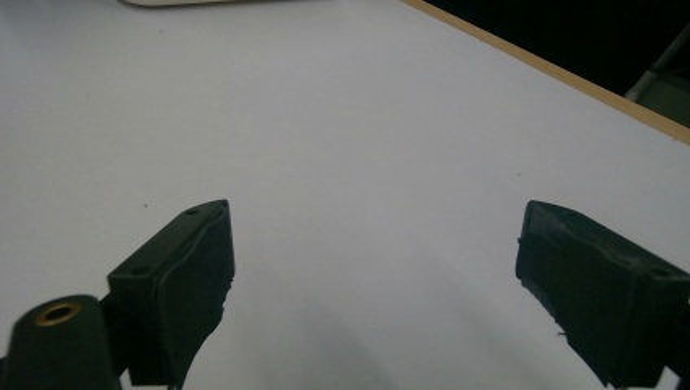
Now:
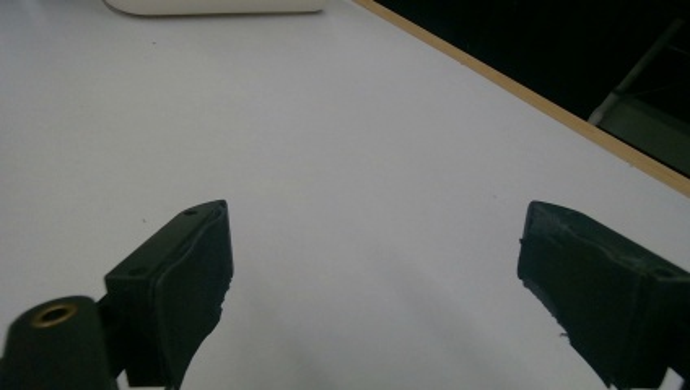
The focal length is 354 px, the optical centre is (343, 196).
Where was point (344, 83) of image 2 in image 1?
[356, 65]
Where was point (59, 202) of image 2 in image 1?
[64, 193]
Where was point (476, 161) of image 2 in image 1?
[499, 141]
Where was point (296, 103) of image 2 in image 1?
[307, 87]
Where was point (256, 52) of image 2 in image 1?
[265, 38]
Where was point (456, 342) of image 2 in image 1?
[480, 334]
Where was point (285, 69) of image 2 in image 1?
[295, 53]
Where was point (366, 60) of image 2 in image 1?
[380, 41]
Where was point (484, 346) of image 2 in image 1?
[511, 339]
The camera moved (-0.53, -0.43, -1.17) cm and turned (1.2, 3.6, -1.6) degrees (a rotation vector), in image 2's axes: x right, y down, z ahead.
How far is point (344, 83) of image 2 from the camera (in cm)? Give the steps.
In image 1: (356, 65)
Lens distortion: small
Without the rotation = (356, 65) rotated by (-1.2, -3.6, 1.6) degrees = (337, 74)
Disparity in y = 74 − 83 = -9 px, too small to triangulate
Depth by eye ≈ 31.2 cm
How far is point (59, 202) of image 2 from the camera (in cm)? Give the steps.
In image 1: (64, 193)
Lens distortion: small
Without the rotation = (64, 193) rotated by (-1.2, -3.6, 1.6) degrees = (26, 192)
Disparity in x = 26 − 59 = -33 px
Pixels from centre = 26 − 343 = -317 px
Depth = (focal length × move right − pixels from centre × move ahead) / disparity = (354 × (-0.53) − (-317) × (-1.17)) / (-33) = (-187.62 − 370.89) / (-33) = -558.51 / (-33) = 16.9 cm
